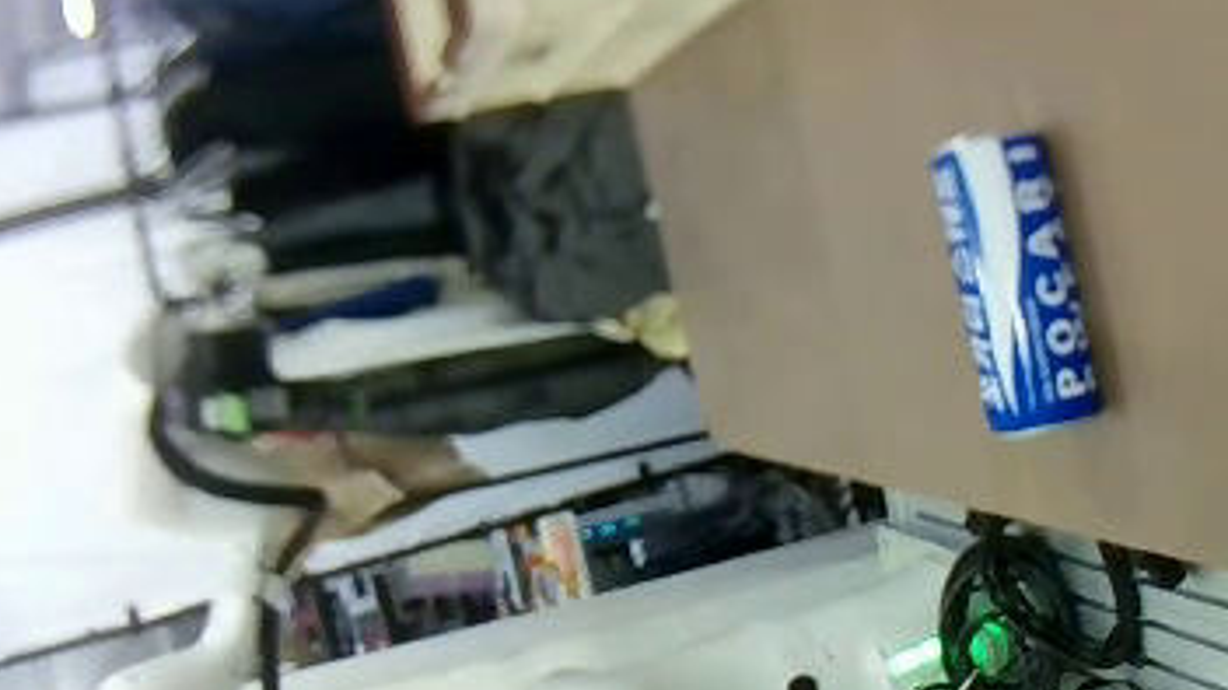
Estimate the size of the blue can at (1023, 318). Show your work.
Physical size ≈ 12.8 cm
Endpoints: (986, 139), (1047, 427)
Size in the image = sqrt((1047 - 986)^2 + (427 - 139)^2) = 294 px
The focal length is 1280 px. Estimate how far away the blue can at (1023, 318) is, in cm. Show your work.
Depth = focal length * physical size / size in the image = 1280 * 12.8 / 294 = 55.7 cm
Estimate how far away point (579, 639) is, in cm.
188.3
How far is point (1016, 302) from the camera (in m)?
0.544
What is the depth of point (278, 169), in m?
1.800
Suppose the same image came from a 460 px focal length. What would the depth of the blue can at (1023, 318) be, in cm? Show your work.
Depth = focal length * physical size / size in the image = 460 * 12.8 / 294 = 20.0 cm
